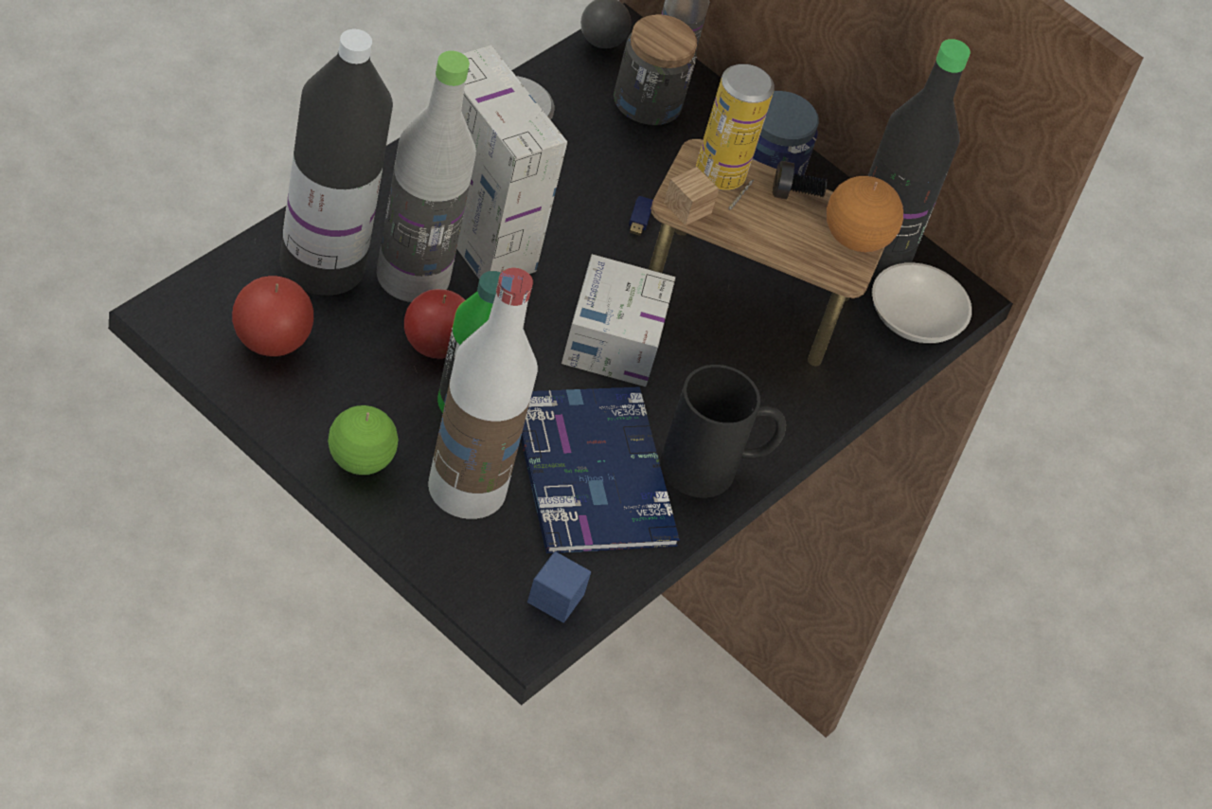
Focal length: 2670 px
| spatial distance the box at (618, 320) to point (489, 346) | 0.30 meters. |
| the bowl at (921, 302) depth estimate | 2.84 meters. |
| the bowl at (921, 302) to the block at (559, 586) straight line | 0.60 meters. |
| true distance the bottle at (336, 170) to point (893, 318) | 0.63 meters. |
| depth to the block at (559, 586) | 2.47 meters. |
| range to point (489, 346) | 2.39 meters. |
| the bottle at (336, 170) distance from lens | 2.56 meters. |
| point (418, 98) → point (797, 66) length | 1.33 meters. |
